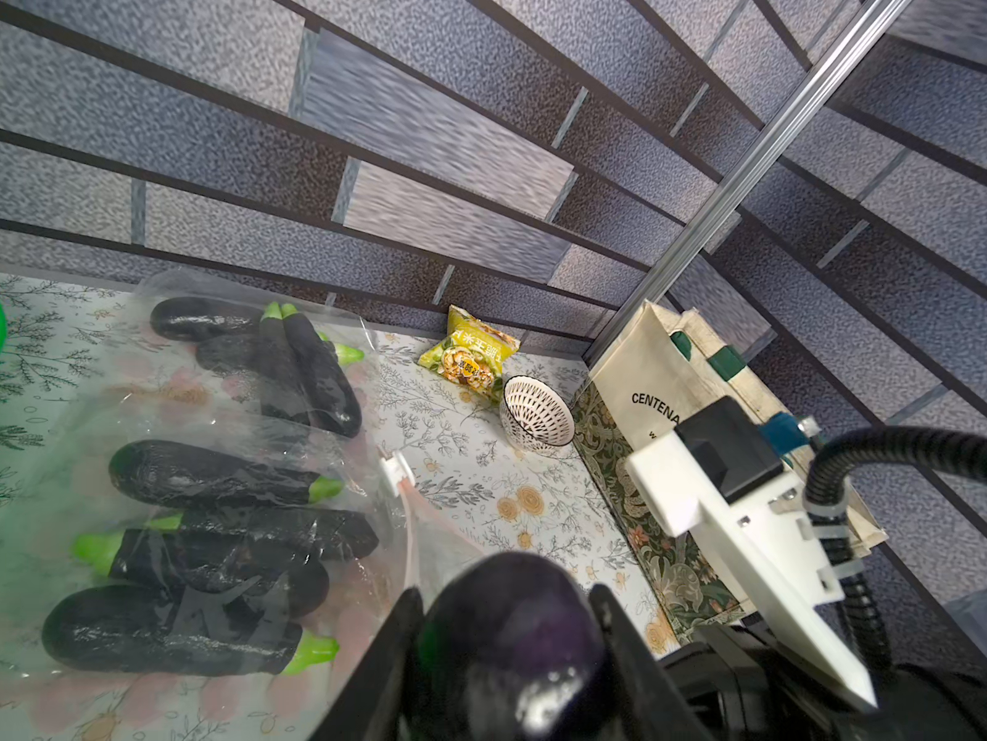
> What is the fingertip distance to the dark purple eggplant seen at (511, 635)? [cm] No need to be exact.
around 3 centimeters
